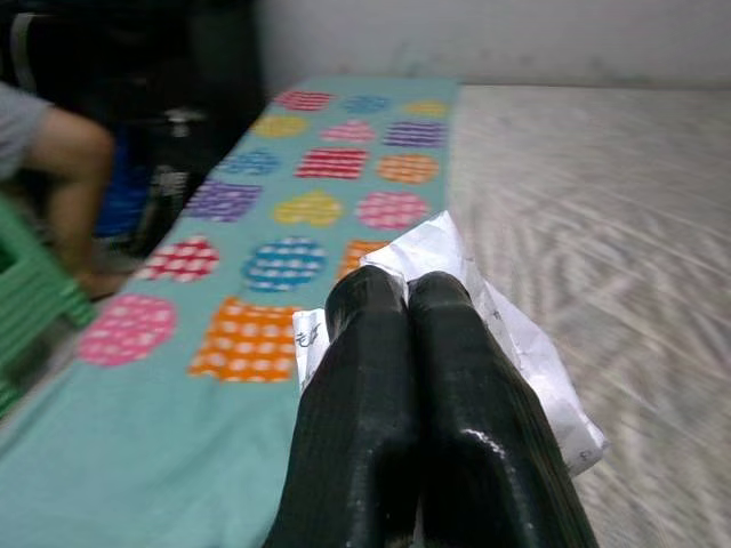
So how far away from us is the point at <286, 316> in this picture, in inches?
24.2
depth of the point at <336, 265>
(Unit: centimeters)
69.9
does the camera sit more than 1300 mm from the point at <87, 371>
no
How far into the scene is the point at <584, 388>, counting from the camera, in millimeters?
509
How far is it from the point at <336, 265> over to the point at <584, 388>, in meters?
0.366
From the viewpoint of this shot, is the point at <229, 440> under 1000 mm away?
yes
